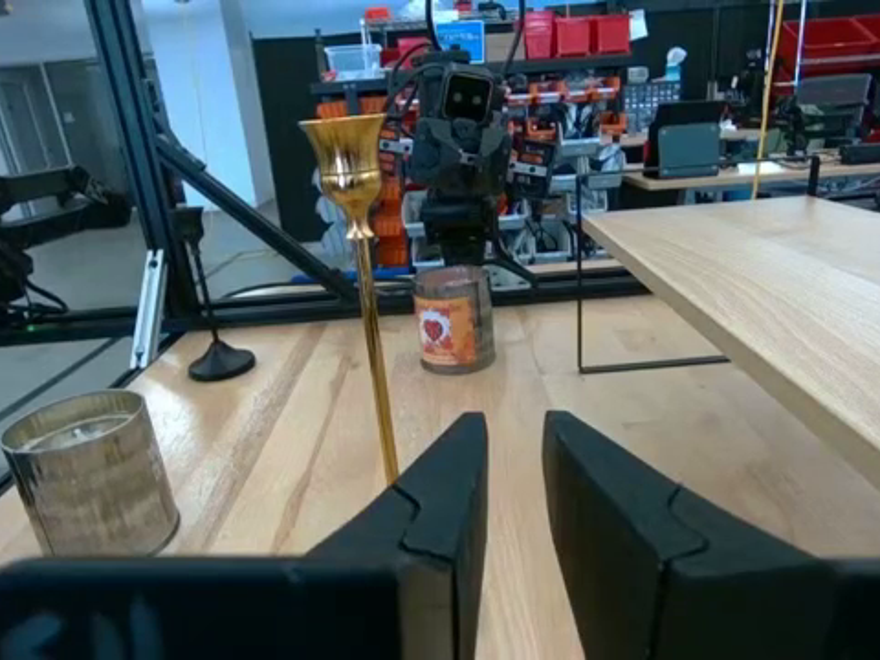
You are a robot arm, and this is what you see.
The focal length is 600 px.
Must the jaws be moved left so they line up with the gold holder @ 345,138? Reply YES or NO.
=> YES
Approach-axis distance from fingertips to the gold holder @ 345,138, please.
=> 132 millimetres
